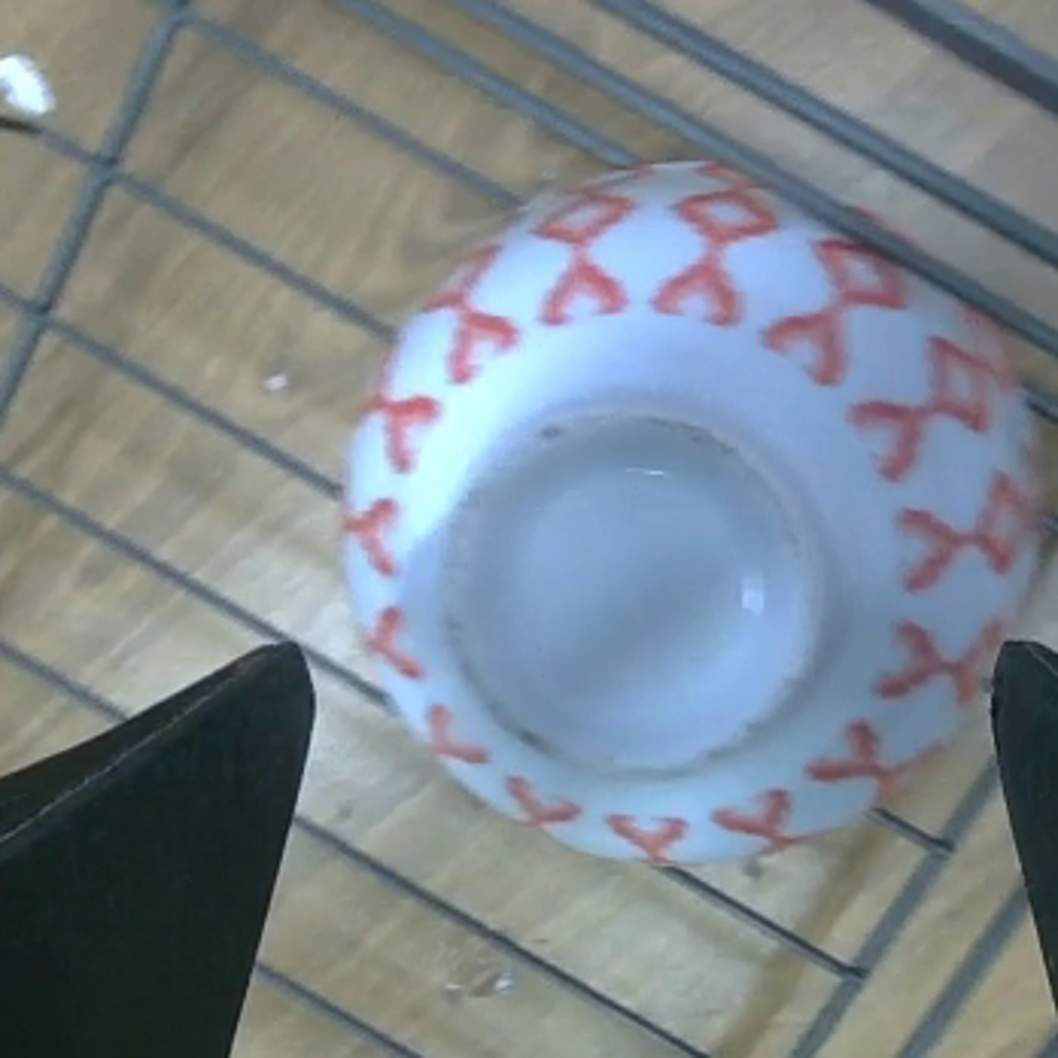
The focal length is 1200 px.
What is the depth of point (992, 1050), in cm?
24.3
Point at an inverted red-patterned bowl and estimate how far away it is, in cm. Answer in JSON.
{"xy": [688, 512], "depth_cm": 15.0}
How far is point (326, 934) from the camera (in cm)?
25.4
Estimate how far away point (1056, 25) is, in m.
0.21
